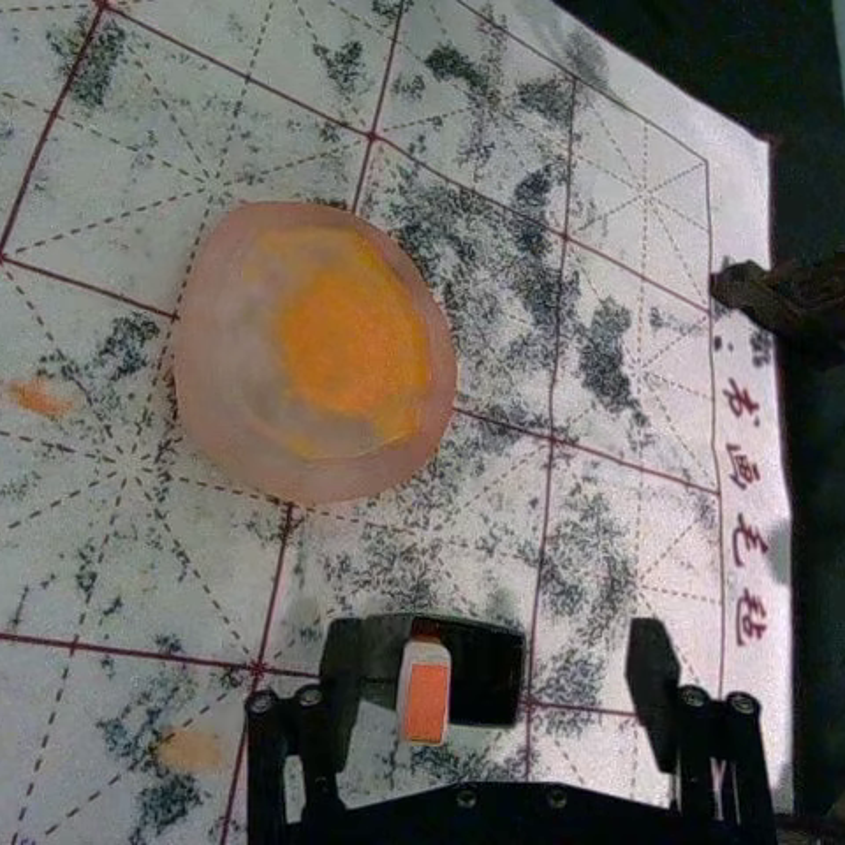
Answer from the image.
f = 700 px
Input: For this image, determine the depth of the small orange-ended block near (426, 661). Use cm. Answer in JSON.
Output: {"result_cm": 15.6}
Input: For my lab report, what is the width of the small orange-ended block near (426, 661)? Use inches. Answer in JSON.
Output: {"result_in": 0.5}
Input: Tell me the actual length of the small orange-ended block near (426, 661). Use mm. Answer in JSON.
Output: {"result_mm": 22}
